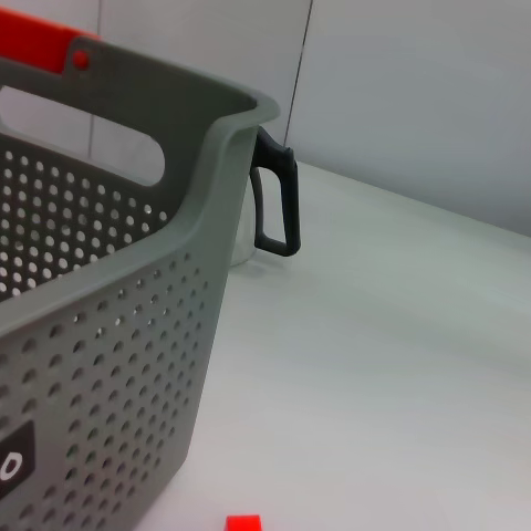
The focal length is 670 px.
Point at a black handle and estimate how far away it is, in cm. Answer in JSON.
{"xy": [274, 157], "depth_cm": 54.5}
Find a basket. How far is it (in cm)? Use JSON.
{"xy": [110, 264], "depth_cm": 20.4}
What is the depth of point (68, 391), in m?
0.21
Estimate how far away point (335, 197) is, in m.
0.83
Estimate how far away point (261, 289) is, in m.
0.56
